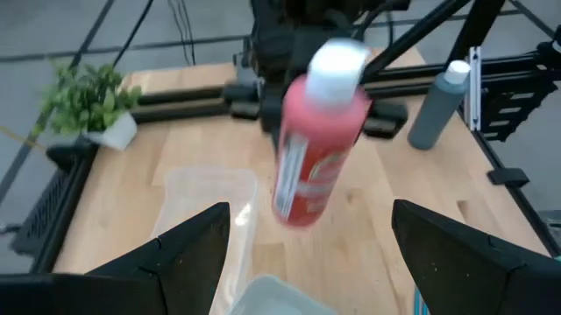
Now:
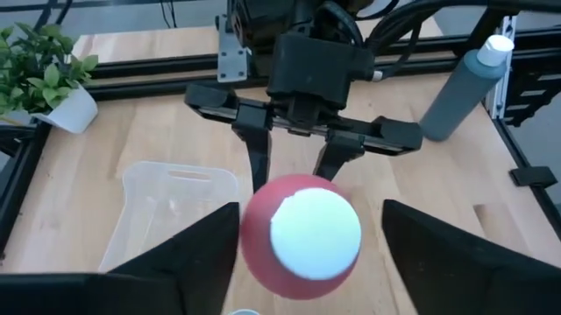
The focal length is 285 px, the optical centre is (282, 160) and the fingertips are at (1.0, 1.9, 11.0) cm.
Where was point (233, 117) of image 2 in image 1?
[256, 113]
